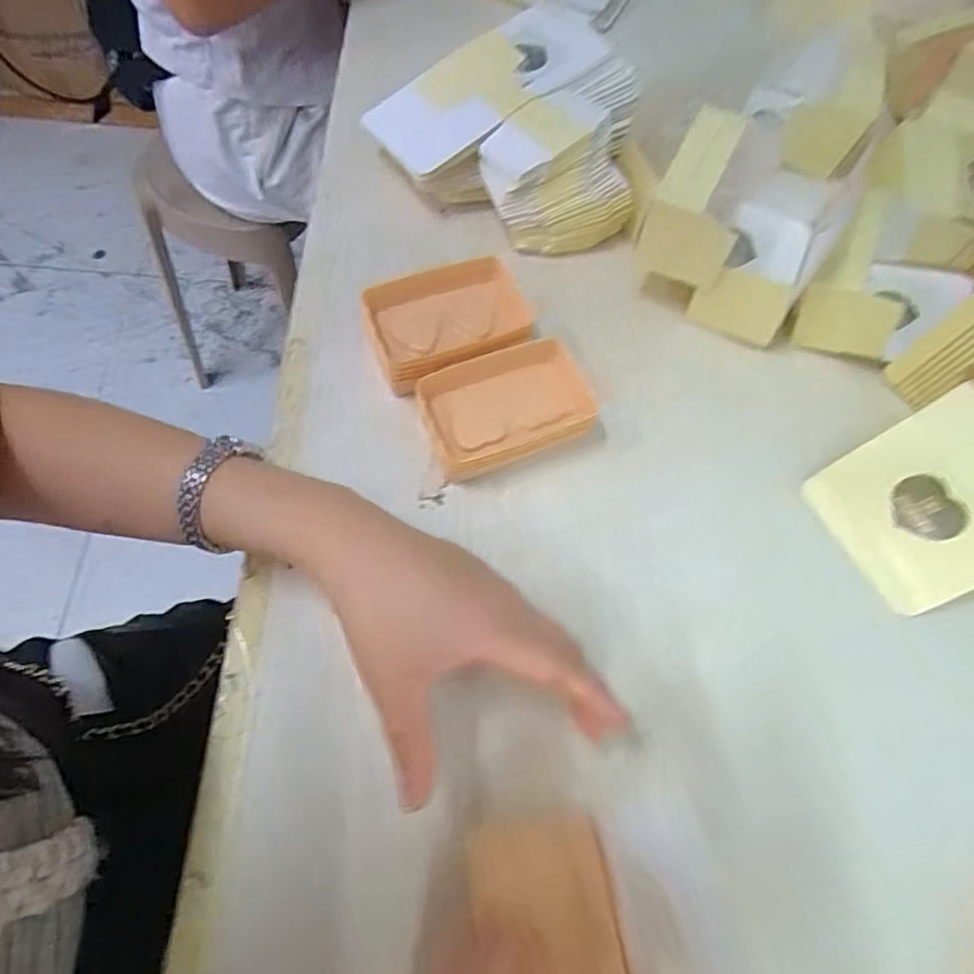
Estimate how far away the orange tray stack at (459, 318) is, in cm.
42.7
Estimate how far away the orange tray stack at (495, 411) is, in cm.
40.5
